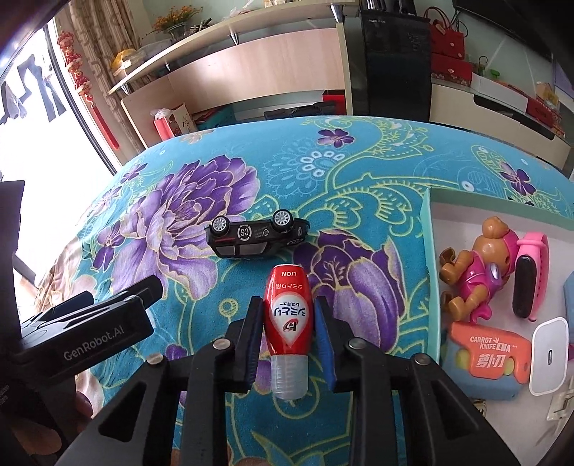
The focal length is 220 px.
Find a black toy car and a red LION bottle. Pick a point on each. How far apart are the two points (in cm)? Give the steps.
Black toy car: at (257, 237), depth: about 14.0 cm
Red LION bottle: at (289, 315), depth: about 10.3 cm
Difference across the image: about 4.5 cm
Depth difference = 14.0 - 10.3 = 3.7 cm
Total distance = sqrt(difference across the image^2 + depth difference^2) = sqrt(4.5^2 + 3.7^2) = 5.8 cm
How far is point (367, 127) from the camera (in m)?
0.232
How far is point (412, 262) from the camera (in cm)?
13.4
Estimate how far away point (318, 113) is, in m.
0.844
